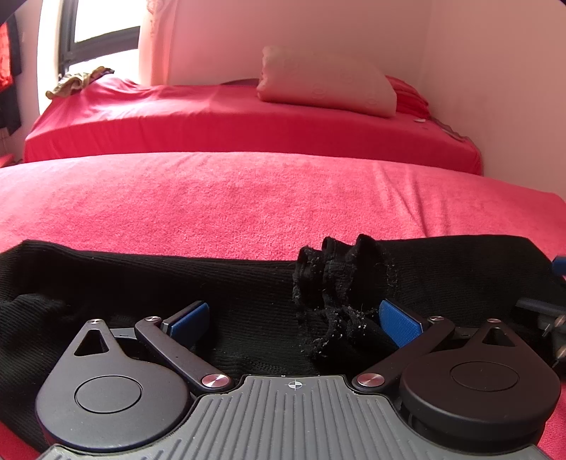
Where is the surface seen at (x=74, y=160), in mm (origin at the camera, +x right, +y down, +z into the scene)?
(-336, -120, 293)

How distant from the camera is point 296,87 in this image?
0.77 meters

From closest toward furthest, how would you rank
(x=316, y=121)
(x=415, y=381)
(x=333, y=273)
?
(x=415, y=381)
(x=333, y=273)
(x=316, y=121)

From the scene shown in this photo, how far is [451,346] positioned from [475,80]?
4.470 ft

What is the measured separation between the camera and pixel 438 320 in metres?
0.09

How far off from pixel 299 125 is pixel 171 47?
0.97m

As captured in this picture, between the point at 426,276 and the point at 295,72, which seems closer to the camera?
the point at 426,276

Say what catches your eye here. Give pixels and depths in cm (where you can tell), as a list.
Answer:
- crumpled cloth [78,81]
- red bed cover [247,197]: 26.1 cm
- pale pillow [325,88]: 77.6 cm
- bunched frayed cuff [336,293]: 15.0 cm

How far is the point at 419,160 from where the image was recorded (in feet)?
2.69

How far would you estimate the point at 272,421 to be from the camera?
4.8cm

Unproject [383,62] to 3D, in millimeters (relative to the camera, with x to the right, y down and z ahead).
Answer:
(526, -996, 1184)

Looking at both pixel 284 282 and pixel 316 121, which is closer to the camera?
pixel 284 282

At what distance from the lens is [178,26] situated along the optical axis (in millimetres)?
935

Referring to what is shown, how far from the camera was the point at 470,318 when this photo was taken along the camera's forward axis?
153 mm

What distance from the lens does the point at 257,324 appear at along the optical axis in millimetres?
144

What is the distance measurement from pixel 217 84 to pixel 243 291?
51.27 inches

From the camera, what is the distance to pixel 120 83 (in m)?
0.79

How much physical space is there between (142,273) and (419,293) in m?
0.18
